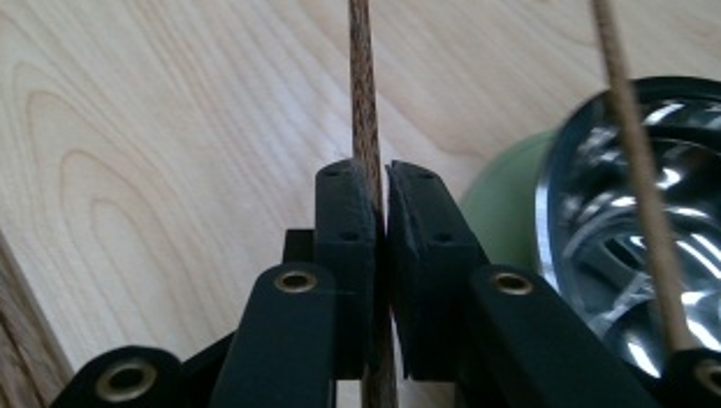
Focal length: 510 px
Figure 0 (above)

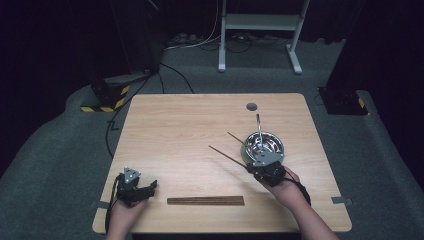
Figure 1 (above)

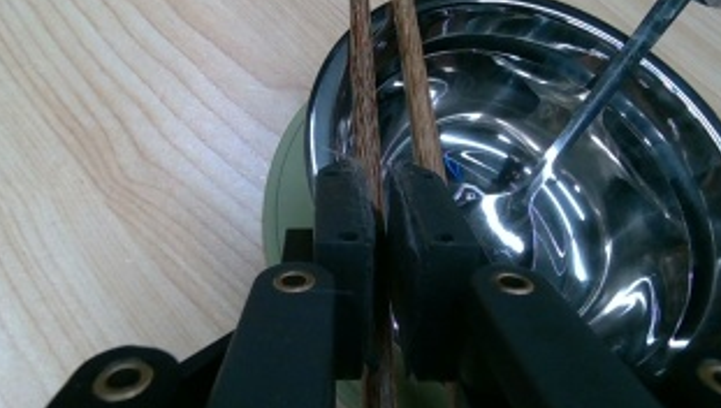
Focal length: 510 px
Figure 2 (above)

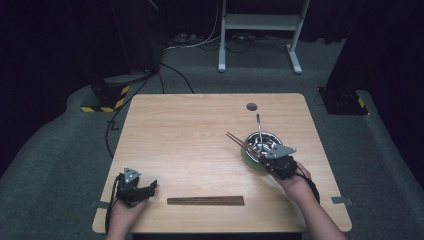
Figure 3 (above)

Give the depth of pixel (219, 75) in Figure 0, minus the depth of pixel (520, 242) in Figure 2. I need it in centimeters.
2.7 cm
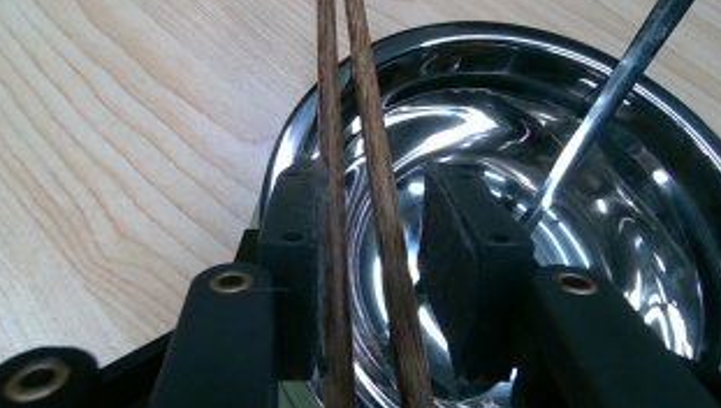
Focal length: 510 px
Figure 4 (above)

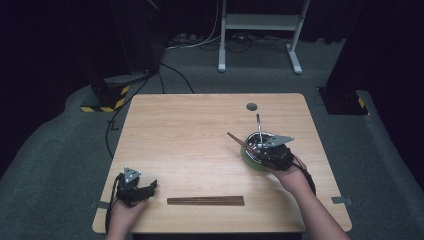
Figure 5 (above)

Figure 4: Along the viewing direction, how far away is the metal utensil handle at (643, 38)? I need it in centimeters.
approximately 15.3 cm
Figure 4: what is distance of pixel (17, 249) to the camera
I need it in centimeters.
approximately 15.6 cm
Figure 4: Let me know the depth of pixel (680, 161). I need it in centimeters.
approximately 15.3 cm
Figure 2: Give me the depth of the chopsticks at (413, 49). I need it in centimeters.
approximately 13.4 cm
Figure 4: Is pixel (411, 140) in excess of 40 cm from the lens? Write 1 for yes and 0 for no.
0
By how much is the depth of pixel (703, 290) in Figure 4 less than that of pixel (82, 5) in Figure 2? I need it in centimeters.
4.1 cm
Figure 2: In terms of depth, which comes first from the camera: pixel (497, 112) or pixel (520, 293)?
pixel (520, 293)
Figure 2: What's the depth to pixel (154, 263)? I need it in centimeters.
approximately 15.2 cm
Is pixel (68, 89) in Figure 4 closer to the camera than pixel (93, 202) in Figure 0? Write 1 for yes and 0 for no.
0
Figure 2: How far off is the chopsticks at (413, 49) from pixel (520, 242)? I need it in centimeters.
approximately 7.2 cm
